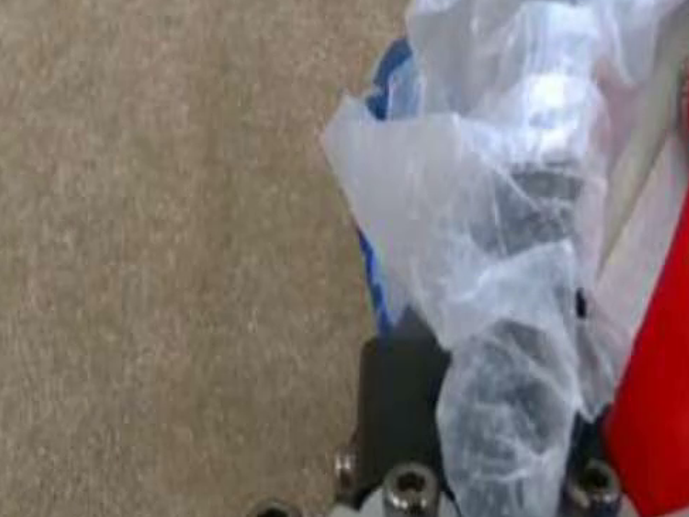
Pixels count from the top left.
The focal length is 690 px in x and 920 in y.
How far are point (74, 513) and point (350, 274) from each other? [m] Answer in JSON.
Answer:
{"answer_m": 0.195}
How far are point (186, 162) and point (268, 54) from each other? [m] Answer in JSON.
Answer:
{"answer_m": 0.089}
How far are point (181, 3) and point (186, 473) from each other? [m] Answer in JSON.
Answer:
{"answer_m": 0.258}
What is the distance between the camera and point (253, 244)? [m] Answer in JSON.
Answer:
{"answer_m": 0.453}
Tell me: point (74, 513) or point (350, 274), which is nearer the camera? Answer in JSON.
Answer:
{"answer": "point (74, 513)"}
